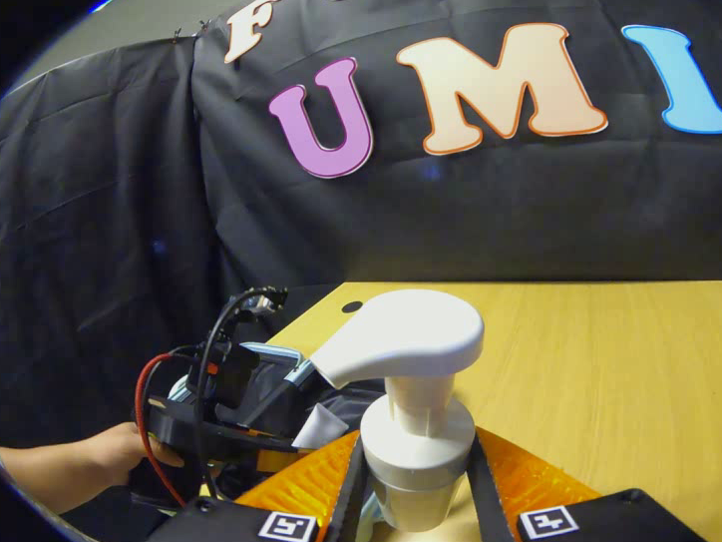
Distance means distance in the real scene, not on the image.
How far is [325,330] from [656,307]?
75.3cm

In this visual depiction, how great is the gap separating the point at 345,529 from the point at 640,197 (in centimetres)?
75.5

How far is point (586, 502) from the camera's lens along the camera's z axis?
4.9 cm

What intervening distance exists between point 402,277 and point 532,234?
0.367 metres

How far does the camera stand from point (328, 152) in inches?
30.77

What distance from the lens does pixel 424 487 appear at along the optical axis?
0.100m

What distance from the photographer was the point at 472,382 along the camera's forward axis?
45.5 centimetres

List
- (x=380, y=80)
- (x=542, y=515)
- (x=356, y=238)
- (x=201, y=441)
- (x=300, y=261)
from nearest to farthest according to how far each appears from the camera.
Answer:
1. (x=542, y=515)
2. (x=201, y=441)
3. (x=380, y=80)
4. (x=356, y=238)
5. (x=300, y=261)

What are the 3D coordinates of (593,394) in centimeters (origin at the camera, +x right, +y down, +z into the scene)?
(32.8, 20.0, 33.5)

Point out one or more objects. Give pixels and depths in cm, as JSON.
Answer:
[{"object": "yellow wooden table", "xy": [625, 396], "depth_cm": 30.3}, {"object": "white pump bottle", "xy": [416, 445], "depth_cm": 9.8}]

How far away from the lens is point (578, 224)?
56.4 cm

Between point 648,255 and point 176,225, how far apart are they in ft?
4.380

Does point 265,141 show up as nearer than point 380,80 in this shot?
No

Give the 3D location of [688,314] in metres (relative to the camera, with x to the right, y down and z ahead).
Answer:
(0.630, 0.083, 0.367)

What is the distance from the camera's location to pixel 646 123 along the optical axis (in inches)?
15.28

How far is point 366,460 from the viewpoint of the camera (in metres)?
0.114

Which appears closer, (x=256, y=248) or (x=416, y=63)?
(x=416, y=63)

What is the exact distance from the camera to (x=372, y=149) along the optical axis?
72.6 cm
